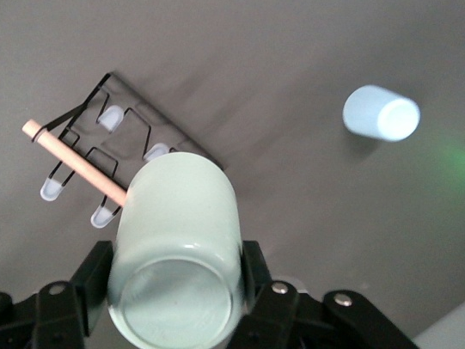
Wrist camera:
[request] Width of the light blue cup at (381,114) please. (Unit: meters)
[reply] ~0.067 m
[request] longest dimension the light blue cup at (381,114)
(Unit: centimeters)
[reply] ~10.2 cm
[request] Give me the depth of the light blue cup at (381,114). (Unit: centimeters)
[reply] ~43.1 cm
